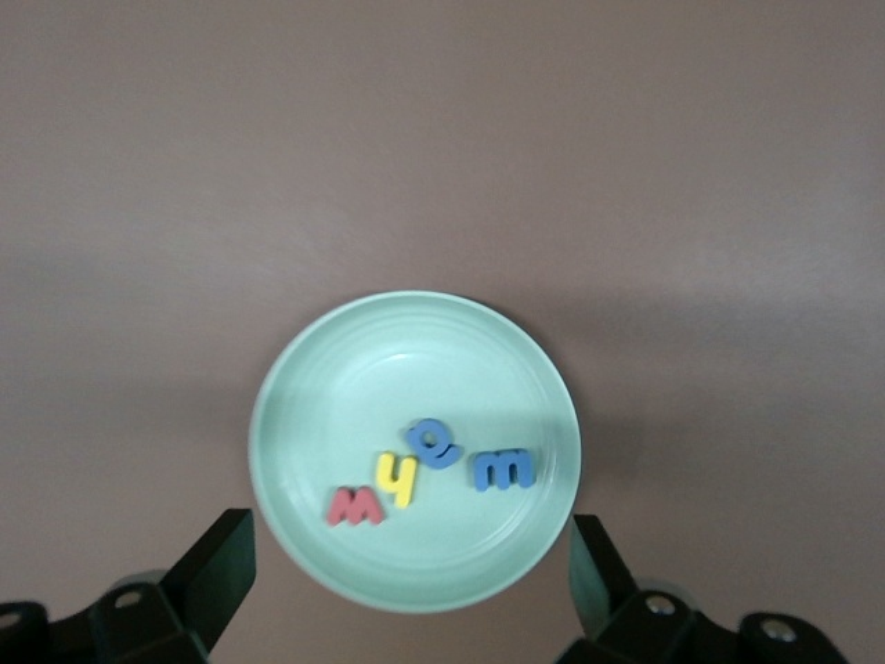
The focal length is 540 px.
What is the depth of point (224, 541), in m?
0.129
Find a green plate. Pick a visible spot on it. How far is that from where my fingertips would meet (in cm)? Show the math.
Where the fingertips would meet: pixel (413, 540), depth ≈ 16.4 cm
Green plate: pixel (392, 360), depth ≈ 34.0 cm
Ahead = object depth − fingertip depth = 34.0 − 16.4 = 17.6 cm
Right of the fingertips ≈ -2.4 cm
Down from the fingertips ≈ -4.8 cm
Distance = √(ahead² + right² + down²) = √(17.6² + (-2.4)² + (-4.8)²) = 18.4 cm
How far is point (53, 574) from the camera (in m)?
0.365
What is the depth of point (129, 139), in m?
0.336
